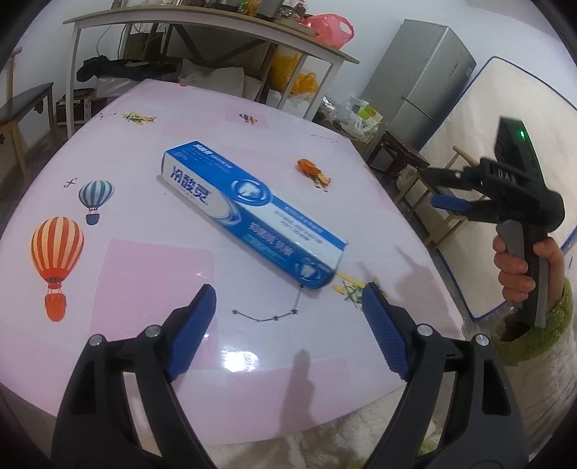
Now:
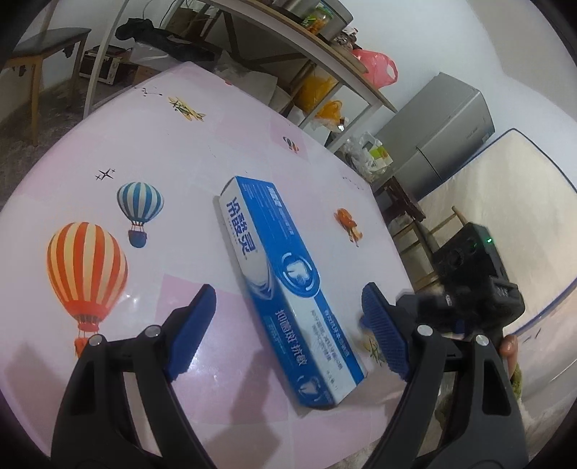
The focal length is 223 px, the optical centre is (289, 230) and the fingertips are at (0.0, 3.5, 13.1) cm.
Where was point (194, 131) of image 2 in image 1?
[145, 132]
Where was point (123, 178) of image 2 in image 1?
[84, 181]
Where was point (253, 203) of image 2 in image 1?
[189, 162]
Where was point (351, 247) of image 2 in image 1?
[318, 192]
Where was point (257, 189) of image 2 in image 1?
[187, 151]
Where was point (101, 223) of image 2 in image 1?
[67, 214]
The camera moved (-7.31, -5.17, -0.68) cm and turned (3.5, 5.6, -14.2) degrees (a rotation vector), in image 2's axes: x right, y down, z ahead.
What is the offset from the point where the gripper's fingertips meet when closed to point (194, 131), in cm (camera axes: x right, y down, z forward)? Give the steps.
In image 1: (145, 132)
Lens distortion: too large to triangulate
Depth by eye ≈ 24.8 cm
Right of the camera ≈ -12.2 cm
Down from the camera ≈ -12.7 cm
From the fingertips = (right, down, depth) - fingertips = (-12.2, -12.7, 24.8) - (0.0, 3.5, 13.1) = (-12.2, -16.2, 11.7) cm
Is that point where the fingertips would close? no
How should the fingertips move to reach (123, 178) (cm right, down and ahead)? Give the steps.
In image 1: (84, 181)
Lens distortion: too large to triangulate
Depth by eye ≈ 14.3 cm
Right of the camera ≈ -13.8 cm
Down from the camera ≈ -4.3 cm
From the fingertips = (right, down, depth) - fingertips = (-13.8, -4.3, 14.3) - (0.0, 3.5, 13.1) = (-13.8, -7.8, 1.2) cm
Is that point where the fingertips would close? no
